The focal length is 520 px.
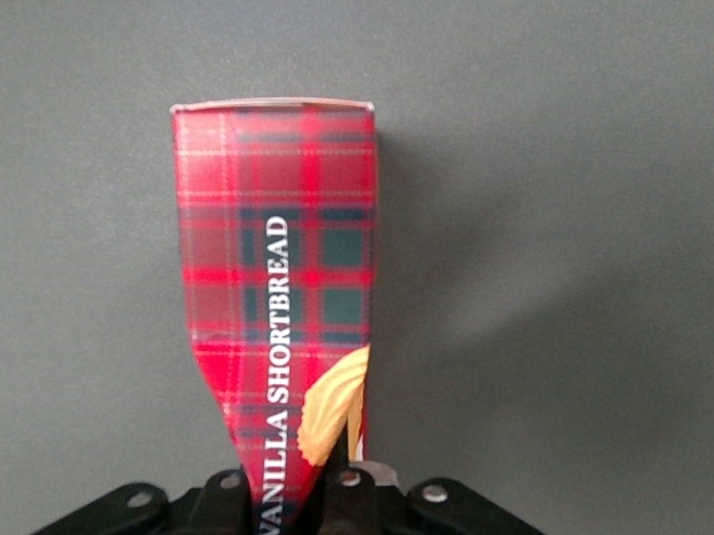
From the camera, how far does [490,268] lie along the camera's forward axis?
207 mm

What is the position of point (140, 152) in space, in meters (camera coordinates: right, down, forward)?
(-0.088, -0.047, 0.207)

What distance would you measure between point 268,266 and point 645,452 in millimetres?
191

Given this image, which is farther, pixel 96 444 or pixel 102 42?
pixel 96 444

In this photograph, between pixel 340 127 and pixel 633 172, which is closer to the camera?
pixel 340 127

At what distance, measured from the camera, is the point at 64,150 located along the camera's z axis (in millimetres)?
208

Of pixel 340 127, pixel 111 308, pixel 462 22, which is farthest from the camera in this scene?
pixel 111 308

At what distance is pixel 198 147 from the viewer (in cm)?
10.1

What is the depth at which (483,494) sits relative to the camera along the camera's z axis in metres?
0.222

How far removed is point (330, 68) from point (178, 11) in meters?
0.064

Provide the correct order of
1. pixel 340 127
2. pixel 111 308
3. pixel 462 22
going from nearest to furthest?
pixel 340 127, pixel 462 22, pixel 111 308

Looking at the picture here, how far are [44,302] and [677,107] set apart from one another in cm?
26.5

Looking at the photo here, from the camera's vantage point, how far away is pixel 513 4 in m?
0.191

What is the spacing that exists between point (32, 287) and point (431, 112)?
7.23 inches

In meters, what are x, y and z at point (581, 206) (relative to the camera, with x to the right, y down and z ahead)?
(0.086, -0.023, 0.201)

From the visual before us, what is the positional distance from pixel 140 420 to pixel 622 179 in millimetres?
223

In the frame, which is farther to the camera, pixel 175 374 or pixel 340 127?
pixel 175 374

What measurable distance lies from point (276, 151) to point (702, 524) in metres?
0.236

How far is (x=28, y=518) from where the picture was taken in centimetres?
23.7

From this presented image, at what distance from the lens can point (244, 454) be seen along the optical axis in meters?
0.111

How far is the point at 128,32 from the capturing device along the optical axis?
0.199m

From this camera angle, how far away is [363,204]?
102 millimetres

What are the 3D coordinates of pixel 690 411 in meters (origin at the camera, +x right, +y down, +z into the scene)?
(0.133, 0.058, 0.212)
